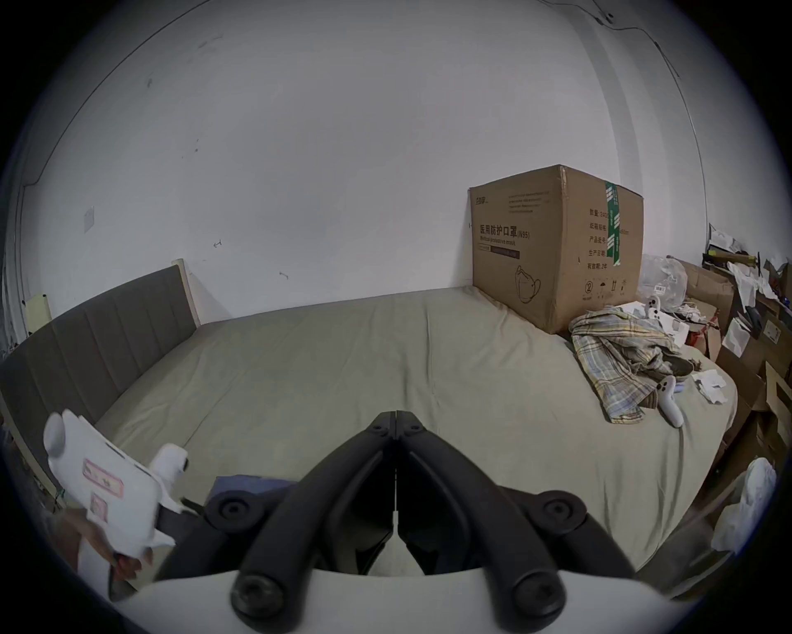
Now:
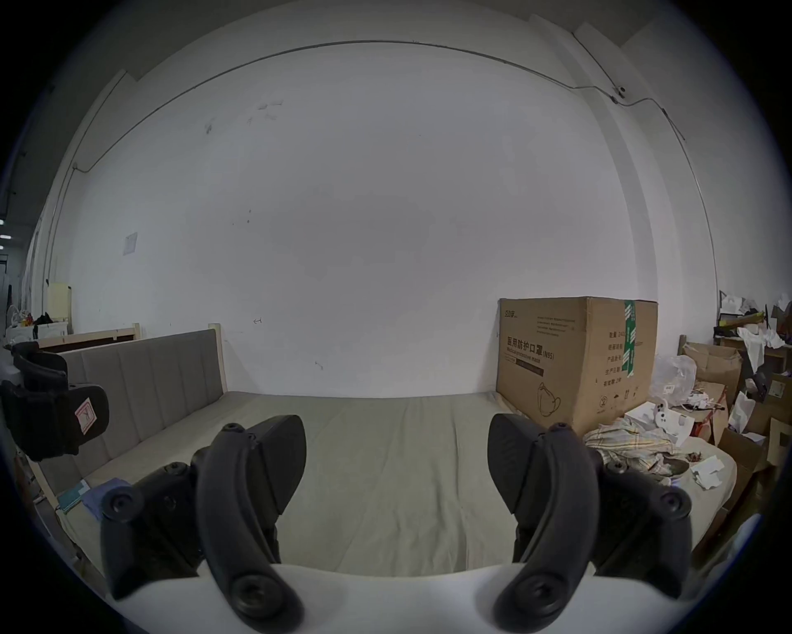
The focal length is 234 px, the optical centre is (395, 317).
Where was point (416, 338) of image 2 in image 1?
[381, 232]
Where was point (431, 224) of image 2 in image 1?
[388, 116]
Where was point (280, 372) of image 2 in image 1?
[247, 292]
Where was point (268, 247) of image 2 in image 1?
[219, 168]
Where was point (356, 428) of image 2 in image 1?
[323, 328]
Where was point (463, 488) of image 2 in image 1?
[434, 373]
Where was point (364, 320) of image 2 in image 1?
[324, 219]
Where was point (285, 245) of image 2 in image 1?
[235, 161]
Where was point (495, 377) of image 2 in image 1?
[471, 270]
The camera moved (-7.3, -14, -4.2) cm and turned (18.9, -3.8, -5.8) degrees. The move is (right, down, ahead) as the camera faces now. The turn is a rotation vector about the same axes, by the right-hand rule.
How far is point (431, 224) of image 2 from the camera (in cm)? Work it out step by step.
Same point in image 1: (388, 116)
Lens distortion: too large to triangulate
Estimated depth ≈ 110.2 cm
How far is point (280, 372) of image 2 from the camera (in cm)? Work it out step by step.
Same point in image 1: (247, 292)
Lens distortion: too large to triangulate
Estimated depth ≈ 109.4 cm
